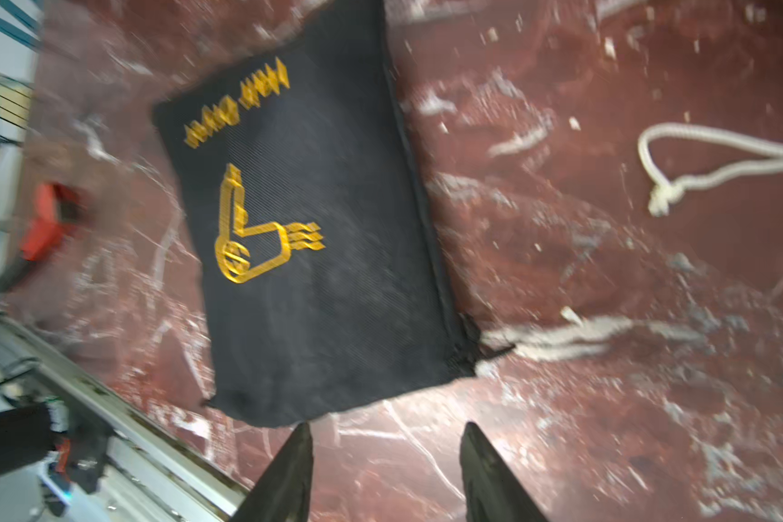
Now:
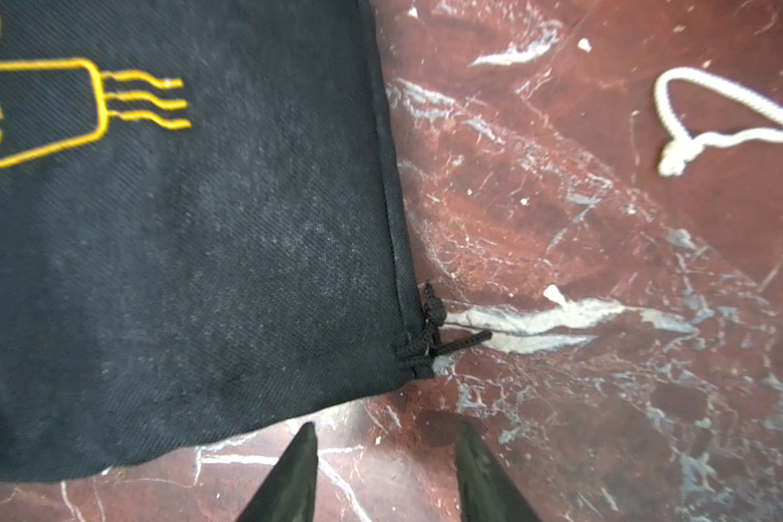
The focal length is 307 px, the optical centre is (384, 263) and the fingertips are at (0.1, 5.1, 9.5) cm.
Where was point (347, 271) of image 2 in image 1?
[410, 311]
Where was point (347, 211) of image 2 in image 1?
[406, 276]
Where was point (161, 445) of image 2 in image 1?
[321, 410]
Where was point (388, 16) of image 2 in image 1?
[427, 132]
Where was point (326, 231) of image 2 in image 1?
[396, 289]
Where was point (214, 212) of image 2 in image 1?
[337, 286]
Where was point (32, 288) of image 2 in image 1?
[260, 332]
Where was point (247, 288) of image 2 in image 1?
[356, 325]
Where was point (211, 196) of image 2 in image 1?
[335, 279]
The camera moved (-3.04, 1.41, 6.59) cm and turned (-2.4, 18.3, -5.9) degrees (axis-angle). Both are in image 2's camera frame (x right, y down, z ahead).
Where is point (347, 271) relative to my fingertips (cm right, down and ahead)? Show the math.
Match in image 1: (410, 311)
Lens distortion: small
Corrected for the turn = (410, 311) rotated by (2.4, -18.3, 5.9) degrees = (306, 296)
Parallax in x = 306 - 347 = -41 px
Pixels from centre = 306 - 384 = -78 px
Depth = (focal length * move right - pixels from centre * move ahead) / parallax = (307 * (-3.04) - (-78) * 6.59) / (-41) = (-933.28 - (-514.02)) / (-41) = -419.26 / (-41) = 10.2 cm
Right of the camera = (x - centre x) * depth / focal length = (347 - 384) * 10.2 / 307 = -1.2 cm
Down from the camera = (y - centre y) * depth / focal length = (271 - 263) * 10.2 / 307 = 0.3 cm
From the fingertips = (right, down, depth) - fingertips = (-1.2, 0.3, 10.2) - (0.1, 5.1, 9.5) = (-1.3, -4.8, 0.7) cm
Would closing now pinch that exact spot? no
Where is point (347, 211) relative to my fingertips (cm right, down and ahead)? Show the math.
Match in image 1: (406, 276)
Lens distortion: small, but non-square pixels can throw off triangulation
Estimated depth: about 10.5 cm
Right of the camera = (x - centre x) * depth / focal length = (347 - 384) * 10.5 / 307 = -1.3 cm
Down from the camera = (y - centre y) * depth / focal length = (211 - 263) * 10.5 / 307 = -1.8 cm
From the fingertips = (right, down, depth) - fingertips = (-1.3, -1.8, 10.5) - (0.1, 5.1, 9.5) = (-1.4, -6.9, 1.0) cm
Would closing now pinch that exact spot? no
